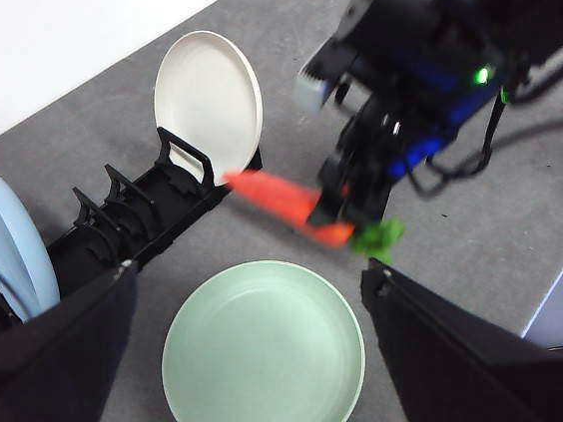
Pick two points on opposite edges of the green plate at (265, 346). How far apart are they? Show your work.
Real size ≈ 20.1 cm
Opposite edges: (166, 341), (362, 341)
Apparent size = 362 - 166 = 196 px
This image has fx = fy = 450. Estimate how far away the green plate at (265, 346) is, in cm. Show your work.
Depth = focal length × real size / apparent size = 450 × 20.1 / 196 = 46.1 cm
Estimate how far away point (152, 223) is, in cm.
58.5
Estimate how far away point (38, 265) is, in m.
0.415
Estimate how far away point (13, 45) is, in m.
0.749
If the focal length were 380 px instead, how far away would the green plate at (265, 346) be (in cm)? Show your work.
Depth = focal length × real size / apparent size = 380 × 20.1 / 196 = 39.0 cm
